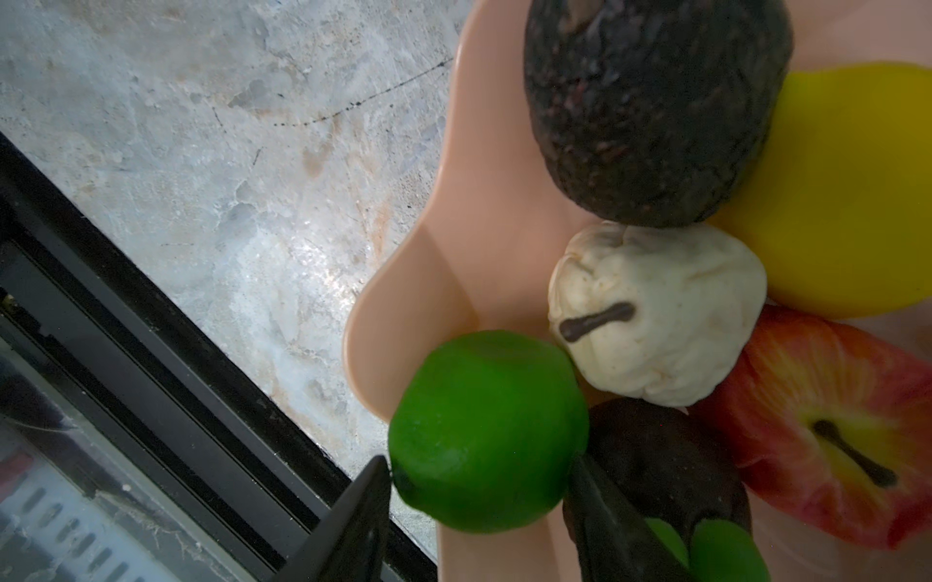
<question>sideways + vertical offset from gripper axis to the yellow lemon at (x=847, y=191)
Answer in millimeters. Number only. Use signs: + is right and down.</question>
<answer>[98, -70]</answer>
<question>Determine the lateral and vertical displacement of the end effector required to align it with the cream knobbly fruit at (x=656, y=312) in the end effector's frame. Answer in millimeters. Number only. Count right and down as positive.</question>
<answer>[45, -45]</answer>
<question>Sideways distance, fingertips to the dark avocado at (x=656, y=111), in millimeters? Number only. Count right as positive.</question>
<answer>34</answer>
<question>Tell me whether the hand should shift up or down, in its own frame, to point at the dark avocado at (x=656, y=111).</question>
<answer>up</answer>
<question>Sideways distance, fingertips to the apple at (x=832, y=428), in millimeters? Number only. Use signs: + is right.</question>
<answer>104</answer>
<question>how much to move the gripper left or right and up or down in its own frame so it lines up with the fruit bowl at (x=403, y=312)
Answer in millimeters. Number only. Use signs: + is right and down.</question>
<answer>[-23, -34]</answer>
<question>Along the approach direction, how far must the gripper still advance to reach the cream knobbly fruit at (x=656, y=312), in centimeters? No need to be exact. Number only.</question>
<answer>1</answer>
